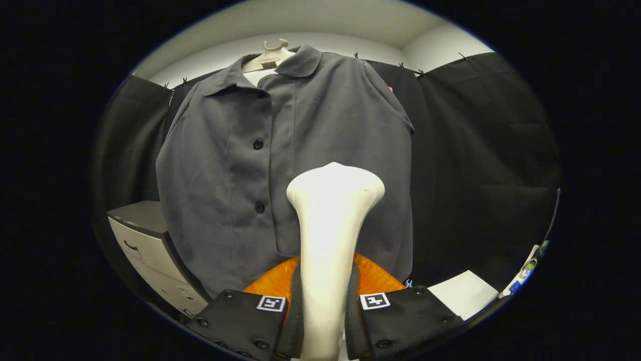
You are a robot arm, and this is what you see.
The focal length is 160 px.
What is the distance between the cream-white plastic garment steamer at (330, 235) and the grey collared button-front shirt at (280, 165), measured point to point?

approx. 0.131 m

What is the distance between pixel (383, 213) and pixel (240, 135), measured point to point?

approx. 0.228 m

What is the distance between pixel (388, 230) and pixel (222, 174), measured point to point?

approx. 0.243 m

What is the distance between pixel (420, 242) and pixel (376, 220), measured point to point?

approx. 0.964 m

